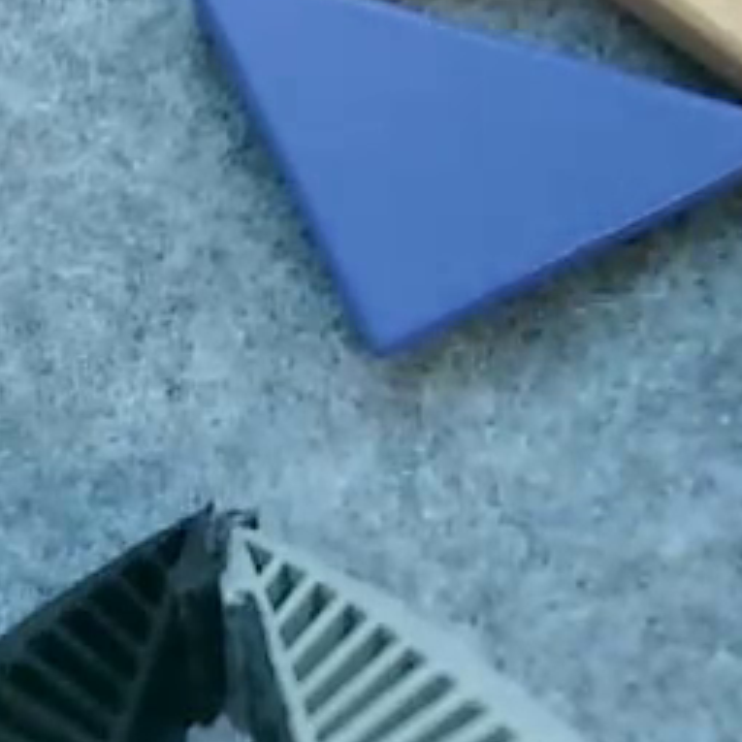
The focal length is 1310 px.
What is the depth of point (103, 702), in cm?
10.0
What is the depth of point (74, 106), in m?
0.141
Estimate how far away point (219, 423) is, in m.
0.136
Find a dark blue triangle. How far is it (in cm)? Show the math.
Position in the image: (484, 155)
Edge pixels: (401, 346), (493, 34)
Size in pixels = sqrt((493 - 401)**2 + (346 - 34)**2) = 325 px
Actual size ~ 3.1 cm
Distance from the camera = focal length * actual size / size in pixels = 1310 * 3.1 / 325 = 12.5 cm
